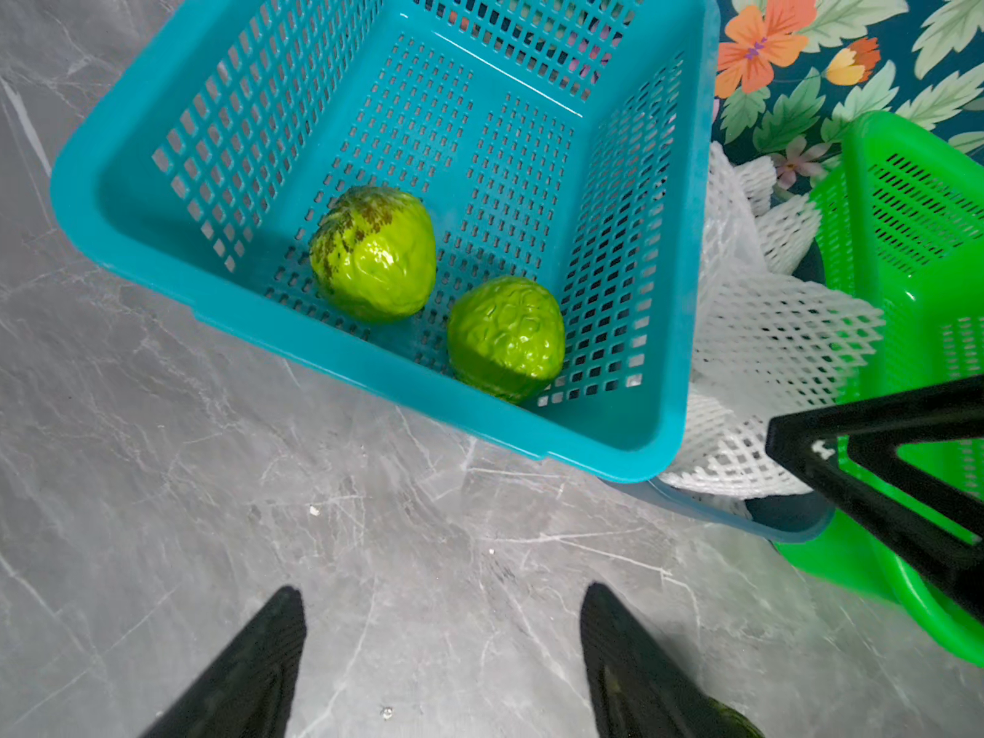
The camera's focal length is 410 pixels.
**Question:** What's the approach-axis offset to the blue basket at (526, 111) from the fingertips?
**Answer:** 351 mm

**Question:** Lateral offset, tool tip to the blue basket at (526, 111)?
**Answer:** Right by 65 mm

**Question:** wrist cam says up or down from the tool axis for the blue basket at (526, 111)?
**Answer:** Up

